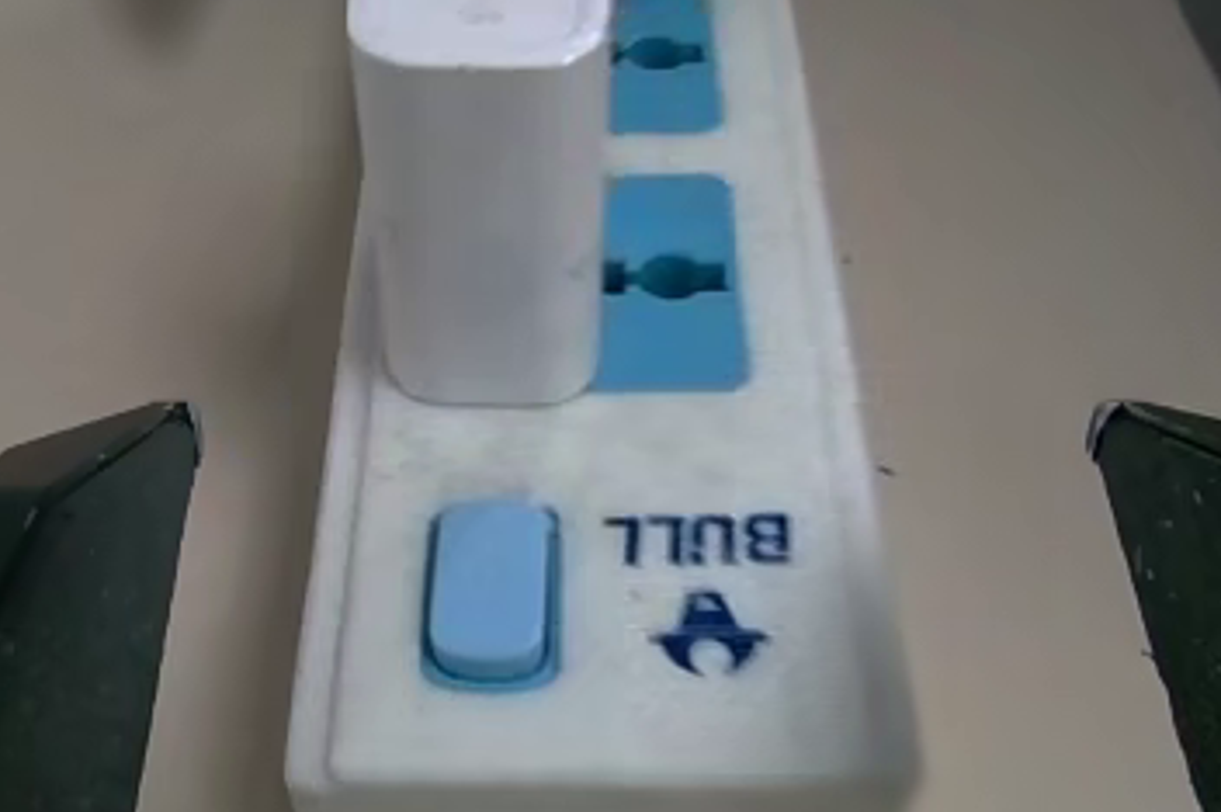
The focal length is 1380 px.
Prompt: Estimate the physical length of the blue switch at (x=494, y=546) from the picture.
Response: ~18 mm

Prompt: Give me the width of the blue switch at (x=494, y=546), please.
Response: ~12 mm

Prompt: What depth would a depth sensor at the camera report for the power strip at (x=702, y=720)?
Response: ~123 mm

